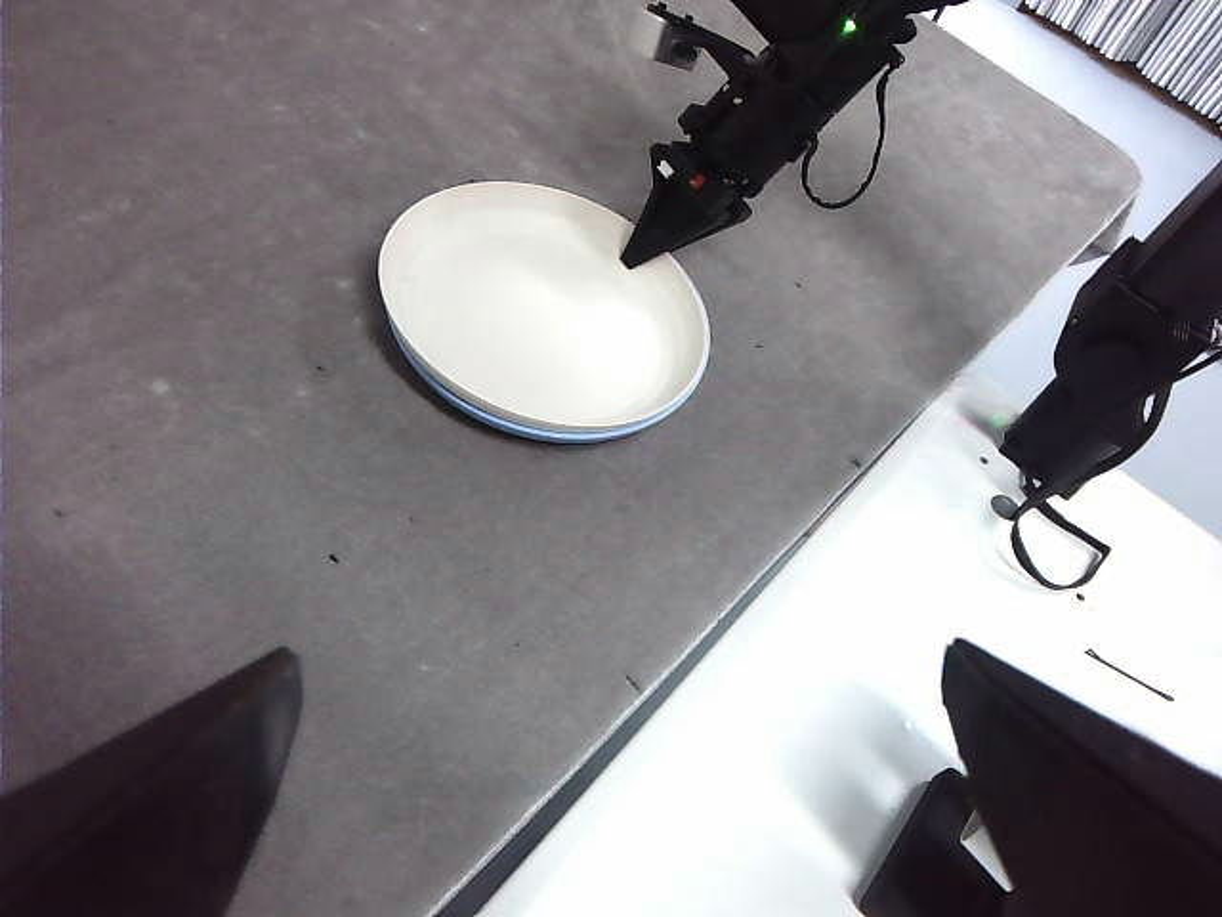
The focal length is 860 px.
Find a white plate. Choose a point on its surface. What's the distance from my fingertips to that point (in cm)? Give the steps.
Where the fingertips would meet: at (632, 667), depth ≈ 12.3 cm
White plate: at (510, 297), depth ≈ 54.6 cm
Ahead = object depth − fingertip depth = 54.6 − 12.3 = 42.3 cm
Right of the fingertips ≈ -7.3 cm
Down from the fingertips ≈ -13.2 cm
Distance = √(ahead² + right² + down²) = √(42.3² + (-7.3)² + (-13.2)²) = 44.9 cm
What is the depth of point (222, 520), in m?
0.422
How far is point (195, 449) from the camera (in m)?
0.440
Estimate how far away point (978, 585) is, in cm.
51.7
